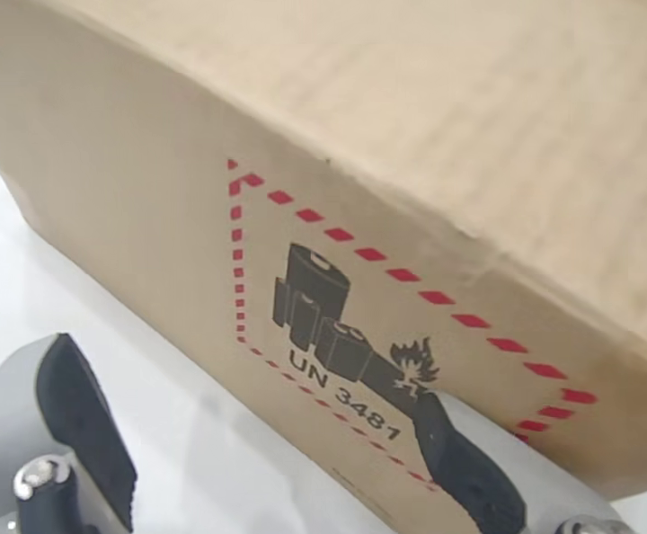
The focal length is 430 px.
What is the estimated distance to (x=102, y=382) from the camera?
213mm

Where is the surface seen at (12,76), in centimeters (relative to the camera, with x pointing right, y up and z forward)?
(-10.8, 6.6, 15.0)

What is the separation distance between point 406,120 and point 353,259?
0.096 ft

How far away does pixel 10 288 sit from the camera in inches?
9.53

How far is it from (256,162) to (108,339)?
0.180m

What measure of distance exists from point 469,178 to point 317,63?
0.138 feet

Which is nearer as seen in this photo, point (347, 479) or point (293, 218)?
point (293, 218)

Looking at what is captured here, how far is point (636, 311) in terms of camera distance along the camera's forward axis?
73 millimetres

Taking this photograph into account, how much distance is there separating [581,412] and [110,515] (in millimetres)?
97

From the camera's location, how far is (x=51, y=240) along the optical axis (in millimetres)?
256

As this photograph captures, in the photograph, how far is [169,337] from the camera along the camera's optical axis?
0.226m

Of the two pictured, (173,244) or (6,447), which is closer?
(6,447)

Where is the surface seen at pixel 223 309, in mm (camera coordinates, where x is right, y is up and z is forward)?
(-37, -16, 159)

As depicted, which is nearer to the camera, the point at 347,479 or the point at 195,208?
the point at 195,208

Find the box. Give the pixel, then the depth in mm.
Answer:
[338,139], 87 mm

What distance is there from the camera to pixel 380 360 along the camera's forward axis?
4.52 inches

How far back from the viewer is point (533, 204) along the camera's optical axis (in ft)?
0.277

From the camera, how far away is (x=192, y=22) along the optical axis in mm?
106
